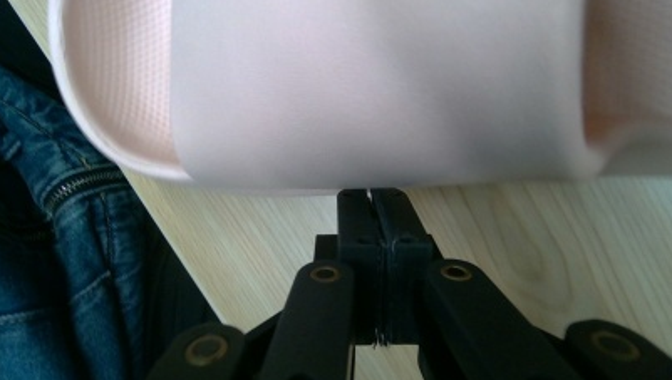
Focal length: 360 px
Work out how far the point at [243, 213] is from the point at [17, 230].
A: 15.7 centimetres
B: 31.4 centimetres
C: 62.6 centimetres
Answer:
A
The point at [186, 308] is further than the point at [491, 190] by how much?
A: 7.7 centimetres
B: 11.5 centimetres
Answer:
B
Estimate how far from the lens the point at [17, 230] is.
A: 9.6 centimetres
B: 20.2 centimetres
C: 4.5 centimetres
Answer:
B
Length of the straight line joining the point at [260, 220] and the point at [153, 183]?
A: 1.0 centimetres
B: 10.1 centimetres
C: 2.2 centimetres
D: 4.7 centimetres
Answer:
D
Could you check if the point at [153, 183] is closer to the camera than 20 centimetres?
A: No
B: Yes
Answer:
B
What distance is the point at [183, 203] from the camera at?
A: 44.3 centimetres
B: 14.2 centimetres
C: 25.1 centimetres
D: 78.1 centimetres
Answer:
B
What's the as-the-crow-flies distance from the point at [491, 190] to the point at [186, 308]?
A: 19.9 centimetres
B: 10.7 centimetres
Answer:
A
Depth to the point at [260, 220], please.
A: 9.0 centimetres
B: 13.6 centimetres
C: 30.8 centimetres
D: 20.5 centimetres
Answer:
B
